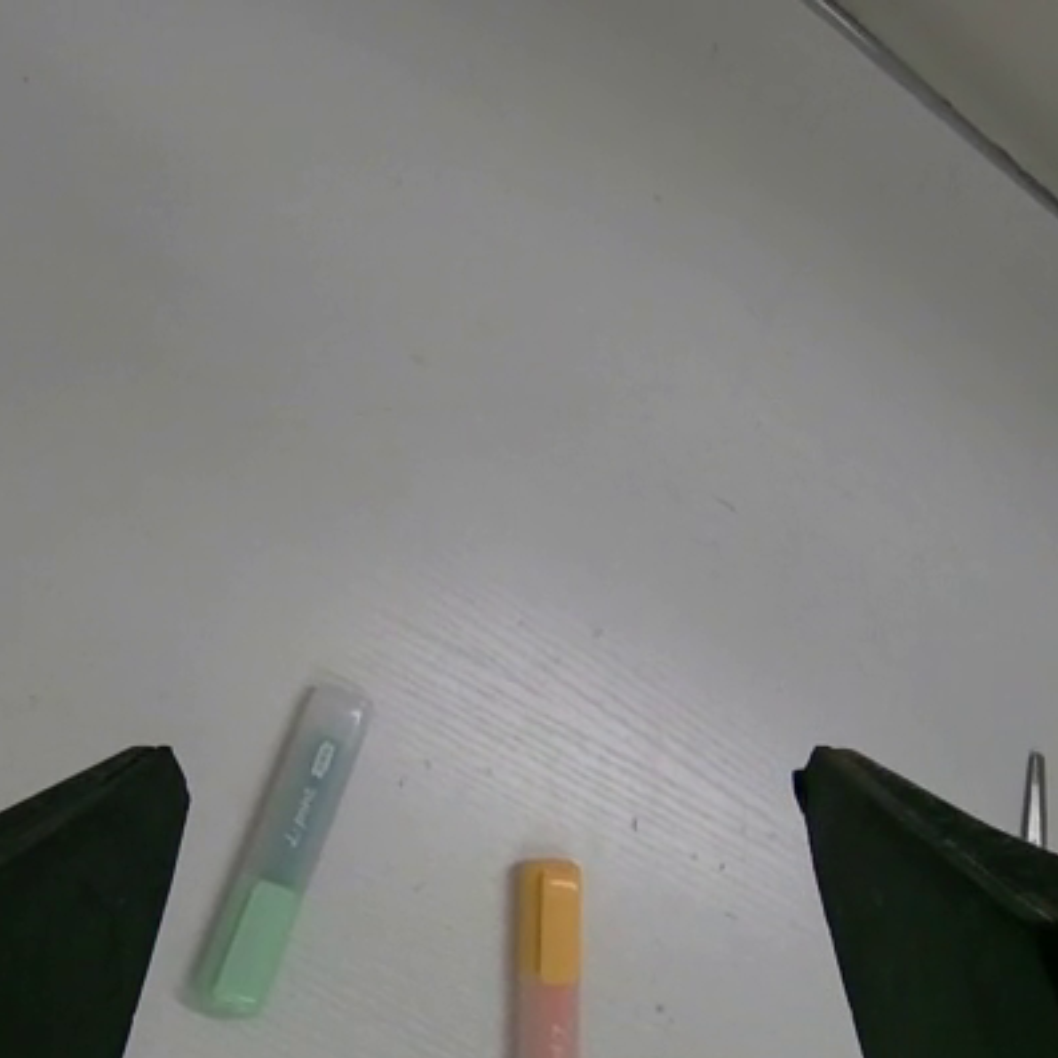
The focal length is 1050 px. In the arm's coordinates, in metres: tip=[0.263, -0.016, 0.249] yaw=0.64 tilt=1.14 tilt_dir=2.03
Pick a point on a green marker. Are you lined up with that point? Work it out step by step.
Green marker: pixel (278, 859)
Spot straight below the gripper: (275, 835)
Error right in the picture: about 0.002 m
Error up in the picture: about -0.008 m
Picture right, in the arm's axes = (cos(yaw), sin(yaw)) = (cos(0.64), sin(0.64)) = (0.802, 0.597)
Picture up, in the arm's axes = (-sin(yaw), cos(yaw)) = (-0.597, 0.802)
Move = error right * picture right + error up * picture up = 0.002 * (0.802, 0.597) + (-0.008) * (-0.597, 0.802) = (0.006, -0.005) m
New position = tip + move = (0.263, -0.016) + (0.006, -0.005) = (0.269, -0.021) m
Distance to move = sqrt(0.006^2 + (-0.005)^2) = 0.008 m
Lined up (within 0.02 m)? 0.008 < 0.02, so yes
